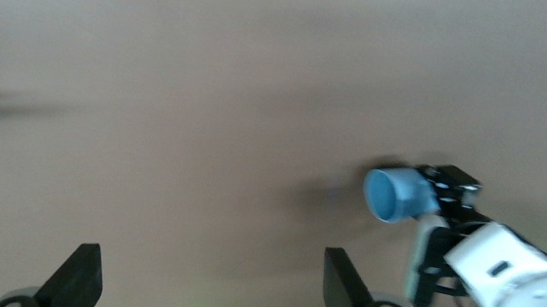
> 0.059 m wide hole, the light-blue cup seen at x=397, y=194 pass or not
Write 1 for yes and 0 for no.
0
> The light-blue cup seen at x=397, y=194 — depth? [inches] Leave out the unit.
19.9
